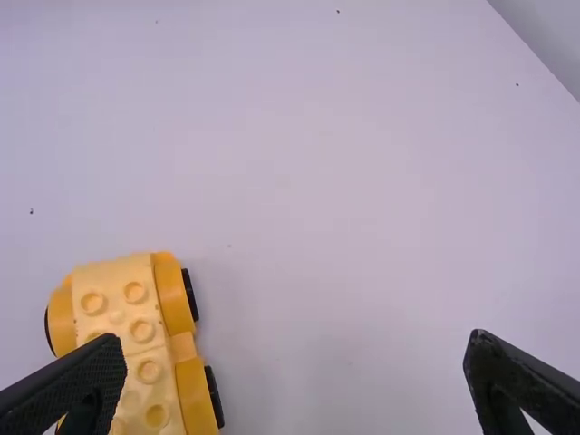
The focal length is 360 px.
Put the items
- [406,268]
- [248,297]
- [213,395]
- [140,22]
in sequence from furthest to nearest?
[140,22] → [406,268] → [248,297] → [213,395]

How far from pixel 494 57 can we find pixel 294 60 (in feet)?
0.651

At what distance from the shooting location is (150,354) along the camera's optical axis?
136mm

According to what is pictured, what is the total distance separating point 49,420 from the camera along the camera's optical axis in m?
0.068

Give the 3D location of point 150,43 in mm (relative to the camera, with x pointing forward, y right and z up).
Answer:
(260, -104, 131)

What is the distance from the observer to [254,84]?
0.260 metres

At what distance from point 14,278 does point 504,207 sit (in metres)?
0.302

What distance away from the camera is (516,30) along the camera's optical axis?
0.379m

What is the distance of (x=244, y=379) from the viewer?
17.4 cm

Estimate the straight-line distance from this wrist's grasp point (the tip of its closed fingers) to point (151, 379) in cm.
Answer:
6.8

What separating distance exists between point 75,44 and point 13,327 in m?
0.194

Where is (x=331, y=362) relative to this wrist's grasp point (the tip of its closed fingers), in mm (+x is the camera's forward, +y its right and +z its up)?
(89, 20, -38)

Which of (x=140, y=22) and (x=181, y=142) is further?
(x=140, y=22)

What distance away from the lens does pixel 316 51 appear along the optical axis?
28.9 cm

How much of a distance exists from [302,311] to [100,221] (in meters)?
0.122

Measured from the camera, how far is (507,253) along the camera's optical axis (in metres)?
0.234

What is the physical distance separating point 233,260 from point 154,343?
6.9 centimetres

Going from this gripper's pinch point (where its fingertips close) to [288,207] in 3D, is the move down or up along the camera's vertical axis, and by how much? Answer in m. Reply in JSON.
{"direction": "up", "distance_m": 0.043}

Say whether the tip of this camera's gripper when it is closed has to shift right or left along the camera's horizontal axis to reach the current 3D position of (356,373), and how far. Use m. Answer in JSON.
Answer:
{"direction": "right", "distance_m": 0.033}

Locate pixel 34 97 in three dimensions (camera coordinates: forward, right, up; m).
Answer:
(0.223, -0.163, 0.079)

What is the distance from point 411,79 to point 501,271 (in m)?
0.169

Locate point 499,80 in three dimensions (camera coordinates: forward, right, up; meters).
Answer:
(0.317, 0.188, 0.128)

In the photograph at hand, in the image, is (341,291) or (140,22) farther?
(140,22)

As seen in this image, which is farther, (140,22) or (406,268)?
(140,22)

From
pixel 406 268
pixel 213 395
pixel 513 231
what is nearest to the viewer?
pixel 213 395

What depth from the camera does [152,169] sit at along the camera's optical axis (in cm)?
21.5

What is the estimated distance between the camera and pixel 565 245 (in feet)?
0.808
